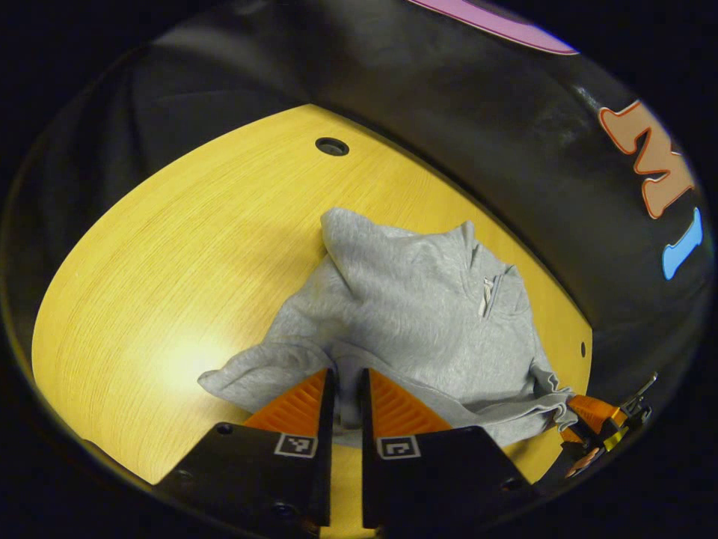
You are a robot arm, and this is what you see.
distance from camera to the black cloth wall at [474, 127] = 25.8 centimeters
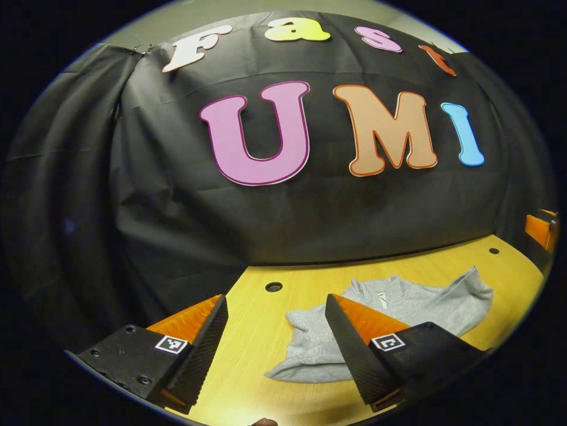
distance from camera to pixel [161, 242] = 49.7 centimeters
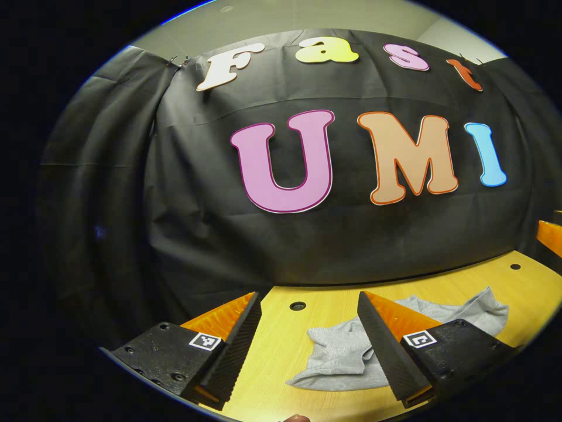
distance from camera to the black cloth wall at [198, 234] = 56.2 centimeters
